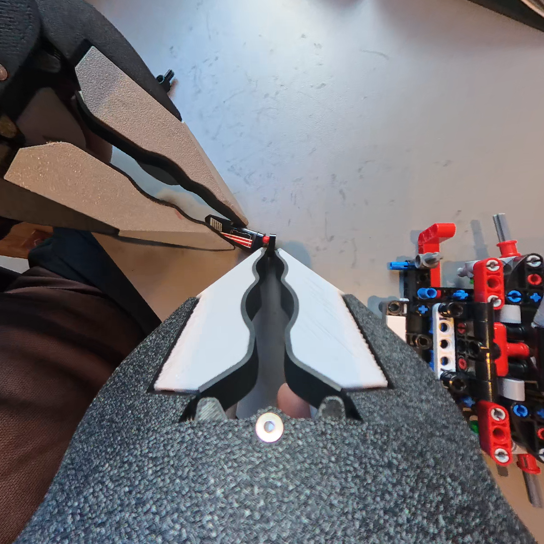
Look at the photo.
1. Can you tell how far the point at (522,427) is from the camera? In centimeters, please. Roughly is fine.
10 cm
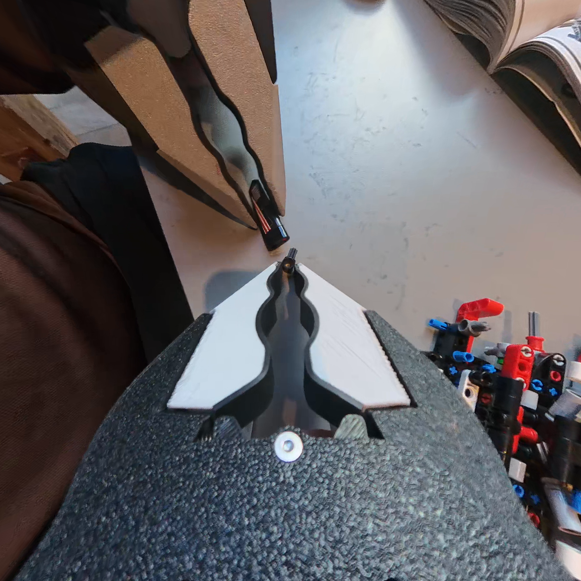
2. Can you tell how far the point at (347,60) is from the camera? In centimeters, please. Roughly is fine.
20 cm
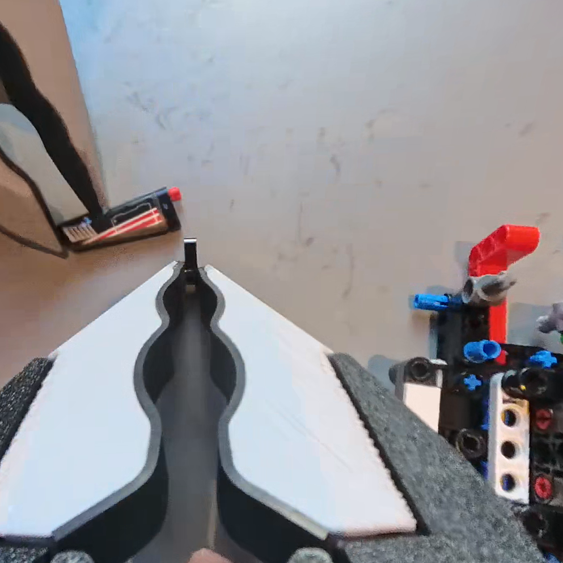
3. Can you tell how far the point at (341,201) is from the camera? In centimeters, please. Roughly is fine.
16 cm
